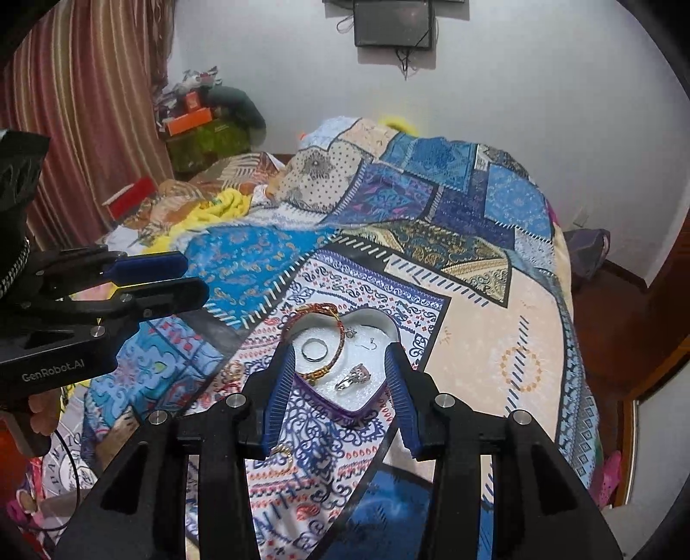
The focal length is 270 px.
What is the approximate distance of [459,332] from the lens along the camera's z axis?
257 millimetres

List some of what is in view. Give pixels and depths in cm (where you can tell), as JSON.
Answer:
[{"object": "stone", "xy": [354, 376], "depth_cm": 19.7}, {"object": "small gold ring", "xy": [283, 450]}, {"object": "red-and-gold beaded bracelet", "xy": [334, 340]}, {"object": "plain silver band", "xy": [314, 348]}, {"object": "heart-shaped jewelry box", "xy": [365, 406], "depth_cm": 17.4}, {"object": "small hook earring", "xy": [370, 343], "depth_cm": 22.3}]

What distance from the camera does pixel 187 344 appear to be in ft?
0.797

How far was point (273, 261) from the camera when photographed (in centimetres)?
34.9

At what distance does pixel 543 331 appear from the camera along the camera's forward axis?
9.74 inches

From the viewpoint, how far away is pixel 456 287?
0.294 meters

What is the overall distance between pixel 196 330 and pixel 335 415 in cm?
17.1

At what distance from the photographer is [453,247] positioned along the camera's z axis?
33.4cm

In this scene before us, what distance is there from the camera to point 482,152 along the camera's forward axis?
618mm

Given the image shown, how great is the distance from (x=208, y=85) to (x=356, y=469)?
192.7cm

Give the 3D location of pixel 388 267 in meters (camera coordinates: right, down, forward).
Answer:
(0.063, -0.021, 0.313)

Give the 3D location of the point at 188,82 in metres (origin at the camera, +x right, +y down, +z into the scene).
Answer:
(-0.970, -1.334, 1.164)

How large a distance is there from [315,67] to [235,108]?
563 millimetres

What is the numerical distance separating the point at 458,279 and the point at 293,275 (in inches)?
7.79

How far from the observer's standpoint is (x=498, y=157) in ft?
1.959

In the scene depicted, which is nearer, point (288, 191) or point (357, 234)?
point (357, 234)

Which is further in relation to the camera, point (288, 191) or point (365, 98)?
point (365, 98)

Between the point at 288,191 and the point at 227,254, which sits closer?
the point at 227,254
